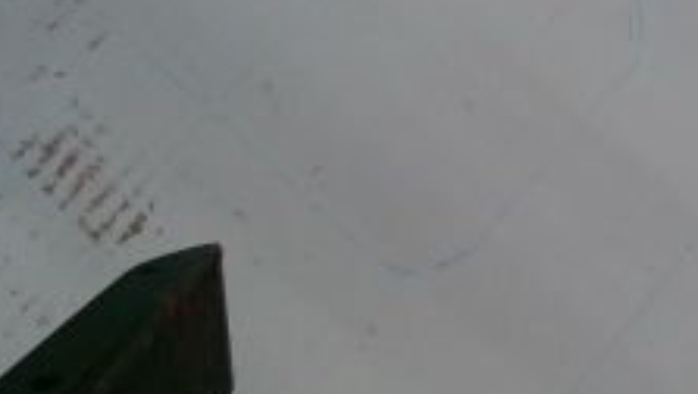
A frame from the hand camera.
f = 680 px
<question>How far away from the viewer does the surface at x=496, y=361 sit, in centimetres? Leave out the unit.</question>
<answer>25.4</answer>
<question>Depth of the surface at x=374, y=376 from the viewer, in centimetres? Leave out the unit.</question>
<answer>25.8</answer>
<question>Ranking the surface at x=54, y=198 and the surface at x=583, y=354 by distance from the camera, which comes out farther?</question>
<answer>surface at x=54, y=198</answer>
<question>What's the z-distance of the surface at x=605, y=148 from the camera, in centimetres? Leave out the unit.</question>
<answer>27.2</answer>
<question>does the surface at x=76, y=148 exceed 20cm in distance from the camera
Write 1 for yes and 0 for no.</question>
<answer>1</answer>
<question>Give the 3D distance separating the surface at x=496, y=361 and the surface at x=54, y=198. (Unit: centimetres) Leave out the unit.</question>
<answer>18.9</answer>
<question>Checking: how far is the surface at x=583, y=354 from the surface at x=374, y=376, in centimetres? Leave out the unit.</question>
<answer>8.1</answer>
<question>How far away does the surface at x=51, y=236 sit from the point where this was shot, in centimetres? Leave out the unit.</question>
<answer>28.9</answer>
